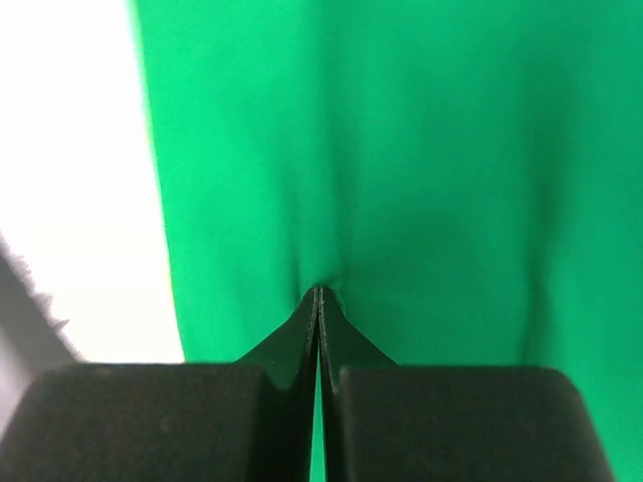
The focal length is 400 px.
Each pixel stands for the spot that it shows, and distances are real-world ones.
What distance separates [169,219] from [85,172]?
68 millimetres

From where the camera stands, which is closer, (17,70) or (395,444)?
(395,444)

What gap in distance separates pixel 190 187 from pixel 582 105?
13.1cm

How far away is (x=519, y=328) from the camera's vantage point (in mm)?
129

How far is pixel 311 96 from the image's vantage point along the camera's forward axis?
0.409ft

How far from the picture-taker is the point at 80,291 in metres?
0.238

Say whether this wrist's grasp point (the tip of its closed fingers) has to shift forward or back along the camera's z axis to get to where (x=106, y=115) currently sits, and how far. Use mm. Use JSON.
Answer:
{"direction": "forward", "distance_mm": 25}

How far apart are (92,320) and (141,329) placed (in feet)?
0.147

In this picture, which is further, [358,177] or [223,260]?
[223,260]

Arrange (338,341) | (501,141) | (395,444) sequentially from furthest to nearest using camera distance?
1. (501,141)
2. (338,341)
3. (395,444)

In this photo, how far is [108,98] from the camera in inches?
6.70

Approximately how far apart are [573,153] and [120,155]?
178mm

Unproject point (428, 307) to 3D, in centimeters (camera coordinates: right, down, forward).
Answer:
(3.7, 2.2, 13.8)

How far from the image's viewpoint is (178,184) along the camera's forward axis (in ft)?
0.508

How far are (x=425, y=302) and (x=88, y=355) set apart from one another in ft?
0.766

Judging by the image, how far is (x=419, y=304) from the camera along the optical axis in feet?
0.455

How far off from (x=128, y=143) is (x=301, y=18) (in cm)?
10.1

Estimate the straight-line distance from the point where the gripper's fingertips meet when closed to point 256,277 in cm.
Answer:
2.6

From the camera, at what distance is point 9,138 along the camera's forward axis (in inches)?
8.47

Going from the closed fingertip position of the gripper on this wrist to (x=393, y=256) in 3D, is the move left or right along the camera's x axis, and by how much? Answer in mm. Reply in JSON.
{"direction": "right", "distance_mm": 26}

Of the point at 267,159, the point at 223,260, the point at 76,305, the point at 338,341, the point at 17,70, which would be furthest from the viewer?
the point at 76,305

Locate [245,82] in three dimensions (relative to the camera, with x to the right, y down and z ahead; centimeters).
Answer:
(-2.5, -5.4, 13.1)

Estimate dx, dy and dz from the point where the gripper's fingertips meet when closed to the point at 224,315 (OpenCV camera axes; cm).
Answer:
(-4.1, 1.1, 2.1)

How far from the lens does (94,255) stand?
21.7 centimetres

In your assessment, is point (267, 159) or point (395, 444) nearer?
point (395, 444)

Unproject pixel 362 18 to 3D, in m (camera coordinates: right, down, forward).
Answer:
(0.012, -0.065, 0.112)

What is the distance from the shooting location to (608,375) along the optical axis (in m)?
0.120
